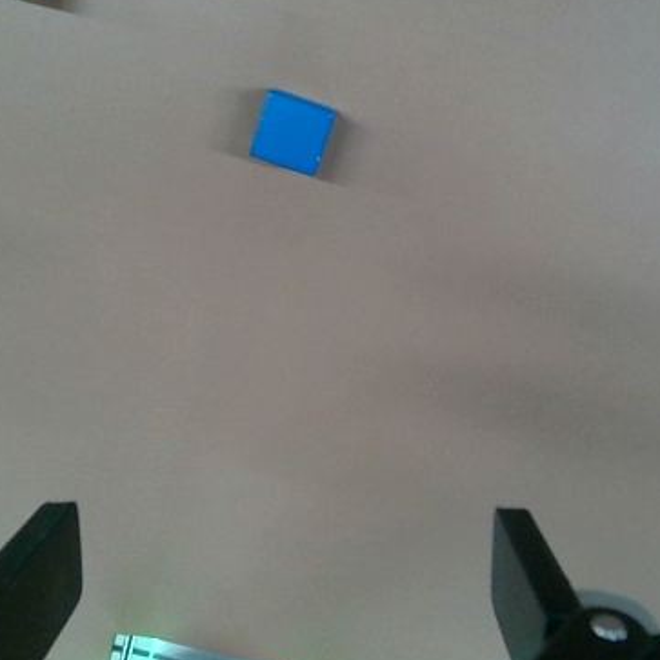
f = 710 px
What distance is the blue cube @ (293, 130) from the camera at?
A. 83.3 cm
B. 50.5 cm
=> B. 50.5 cm
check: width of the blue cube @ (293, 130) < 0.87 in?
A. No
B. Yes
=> A. No
